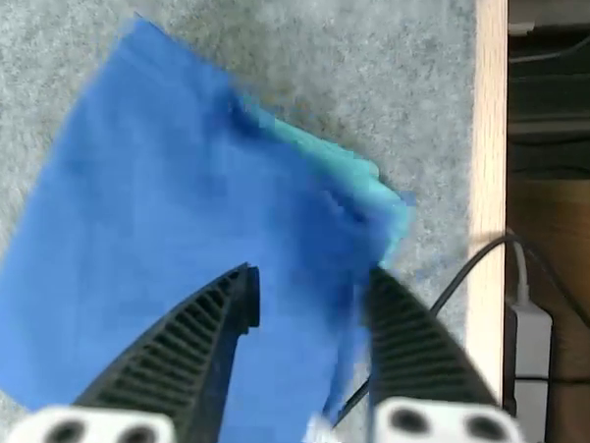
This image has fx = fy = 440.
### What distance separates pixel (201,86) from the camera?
About 7.7 inches from the camera.

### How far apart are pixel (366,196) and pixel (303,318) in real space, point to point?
Looks like 2.4 inches.

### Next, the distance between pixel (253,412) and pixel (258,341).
1.4 inches or so.

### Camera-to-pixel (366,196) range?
I'd estimate 7.8 inches.

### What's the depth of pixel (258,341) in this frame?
Close to 8.2 inches.

